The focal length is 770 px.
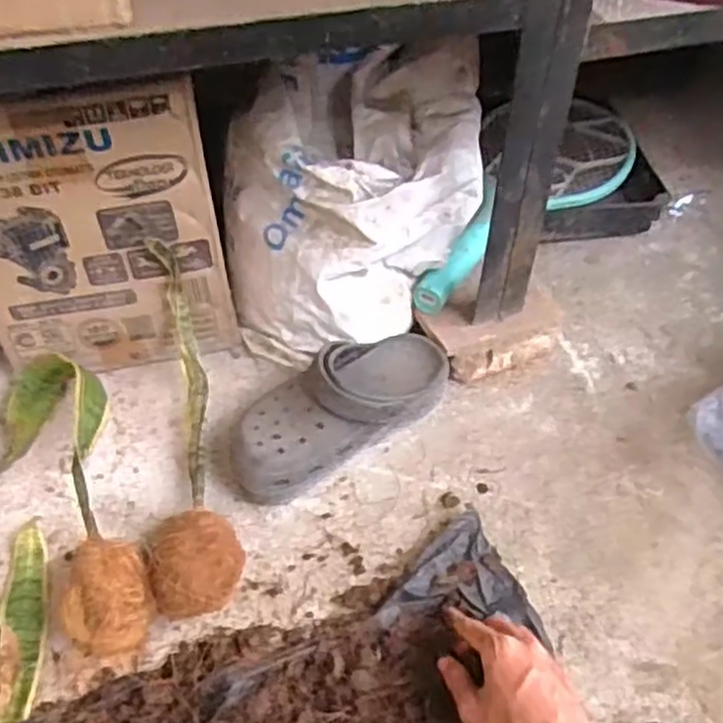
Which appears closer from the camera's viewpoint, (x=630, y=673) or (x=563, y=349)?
(x=630, y=673)

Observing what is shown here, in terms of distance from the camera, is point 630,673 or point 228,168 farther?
point 228,168

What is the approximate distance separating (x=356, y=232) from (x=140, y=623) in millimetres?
385

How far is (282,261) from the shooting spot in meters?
0.763

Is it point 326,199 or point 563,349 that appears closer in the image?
point 326,199

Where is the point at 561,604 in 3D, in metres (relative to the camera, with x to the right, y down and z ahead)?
(0.171, 0.208, 0.656)

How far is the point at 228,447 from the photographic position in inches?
29.79

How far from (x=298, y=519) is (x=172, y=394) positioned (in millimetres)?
203

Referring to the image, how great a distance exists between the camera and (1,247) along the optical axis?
69.0 cm

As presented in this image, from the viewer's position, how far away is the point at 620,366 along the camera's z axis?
2.723 feet

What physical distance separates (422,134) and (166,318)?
12.69 inches

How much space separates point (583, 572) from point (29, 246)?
0.573m

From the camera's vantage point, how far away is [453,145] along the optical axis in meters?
0.748

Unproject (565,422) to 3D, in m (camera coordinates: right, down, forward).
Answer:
(0.208, 0.062, 0.786)

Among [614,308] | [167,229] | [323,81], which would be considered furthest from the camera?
[614,308]

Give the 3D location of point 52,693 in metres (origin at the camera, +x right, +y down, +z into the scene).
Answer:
(-0.247, 0.265, 0.608)

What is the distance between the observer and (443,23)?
0.784m

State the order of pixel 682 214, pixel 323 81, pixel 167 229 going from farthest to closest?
pixel 682 214 > pixel 323 81 > pixel 167 229

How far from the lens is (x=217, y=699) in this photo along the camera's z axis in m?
0.578

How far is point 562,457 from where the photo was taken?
75.7cm

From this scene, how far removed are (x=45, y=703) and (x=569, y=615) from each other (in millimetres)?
433

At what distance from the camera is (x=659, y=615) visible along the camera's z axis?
25.61 inches

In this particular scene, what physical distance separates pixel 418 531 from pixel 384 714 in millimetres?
171
